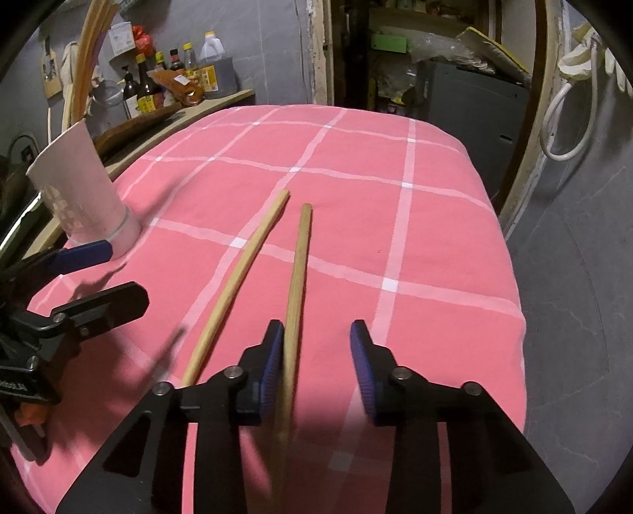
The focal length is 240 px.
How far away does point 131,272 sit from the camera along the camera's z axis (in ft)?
0.53

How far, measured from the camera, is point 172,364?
0.377 feet

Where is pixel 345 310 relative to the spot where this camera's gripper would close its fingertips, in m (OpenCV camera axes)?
(0.017, -0.011, 0.005)

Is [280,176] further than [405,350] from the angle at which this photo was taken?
Yes

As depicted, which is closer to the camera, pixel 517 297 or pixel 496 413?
pixel 496 413

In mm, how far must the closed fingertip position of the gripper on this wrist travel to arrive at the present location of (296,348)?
16

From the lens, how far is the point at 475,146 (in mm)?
819

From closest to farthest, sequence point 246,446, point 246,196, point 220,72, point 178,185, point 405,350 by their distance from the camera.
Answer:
point 246,446 < point 405,350 < point 246,196 < point 178,185 < point 220,72

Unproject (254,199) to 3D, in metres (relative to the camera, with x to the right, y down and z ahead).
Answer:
(-0.051, -0.057, 0.202)

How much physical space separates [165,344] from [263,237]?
0.10m

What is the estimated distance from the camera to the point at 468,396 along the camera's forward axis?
0.06 meters

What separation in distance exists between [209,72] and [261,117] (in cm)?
49.6

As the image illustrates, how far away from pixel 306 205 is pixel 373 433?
163 millimetres

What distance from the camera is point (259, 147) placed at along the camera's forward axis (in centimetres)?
25.9

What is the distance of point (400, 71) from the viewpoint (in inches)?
50.97

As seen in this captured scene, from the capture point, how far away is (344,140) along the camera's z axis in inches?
10.12

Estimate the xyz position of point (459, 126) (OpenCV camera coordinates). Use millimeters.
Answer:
(627, -594, 787)

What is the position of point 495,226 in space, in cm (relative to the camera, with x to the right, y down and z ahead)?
(16.0, -3.3, 16.9)

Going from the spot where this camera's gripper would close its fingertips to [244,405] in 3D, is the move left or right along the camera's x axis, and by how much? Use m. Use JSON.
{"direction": "left", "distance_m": 0.023}

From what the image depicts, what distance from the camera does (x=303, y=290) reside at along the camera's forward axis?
14.4cm

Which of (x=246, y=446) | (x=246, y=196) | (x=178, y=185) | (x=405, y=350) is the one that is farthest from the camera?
(x=178, y=185)

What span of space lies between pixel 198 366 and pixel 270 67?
825 millimetres

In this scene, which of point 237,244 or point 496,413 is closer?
point 496,413

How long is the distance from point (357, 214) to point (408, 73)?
6.116ft

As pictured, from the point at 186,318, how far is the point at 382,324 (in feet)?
0.38

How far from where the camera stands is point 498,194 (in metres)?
0.74

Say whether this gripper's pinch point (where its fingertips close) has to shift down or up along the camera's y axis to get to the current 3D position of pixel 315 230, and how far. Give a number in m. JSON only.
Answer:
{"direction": "up", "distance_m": 0.061}
